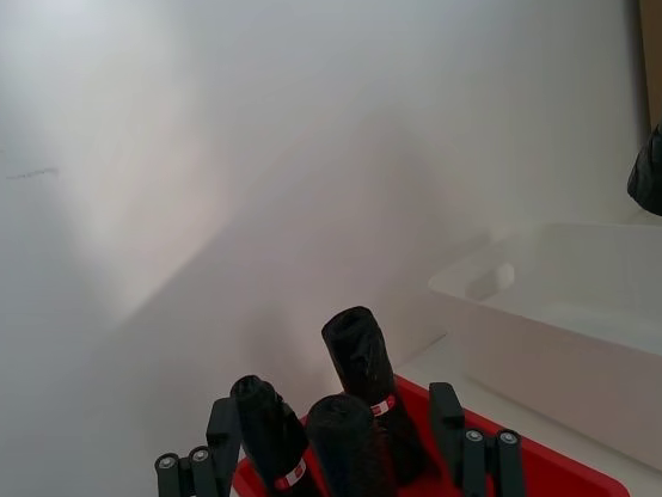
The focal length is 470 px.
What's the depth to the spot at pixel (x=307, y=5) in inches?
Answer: approx. 19.3 in
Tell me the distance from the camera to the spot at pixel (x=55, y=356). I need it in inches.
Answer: approx. 15.9 in
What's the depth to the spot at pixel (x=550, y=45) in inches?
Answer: approx. 26.3 in
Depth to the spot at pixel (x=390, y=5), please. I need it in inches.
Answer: approx. 21.1 in
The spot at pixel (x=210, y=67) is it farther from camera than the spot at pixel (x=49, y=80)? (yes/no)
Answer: yes
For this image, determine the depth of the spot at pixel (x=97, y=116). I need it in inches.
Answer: approx. 15.9 in
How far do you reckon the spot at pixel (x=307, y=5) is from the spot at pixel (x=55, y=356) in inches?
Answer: approx. 16.6 in
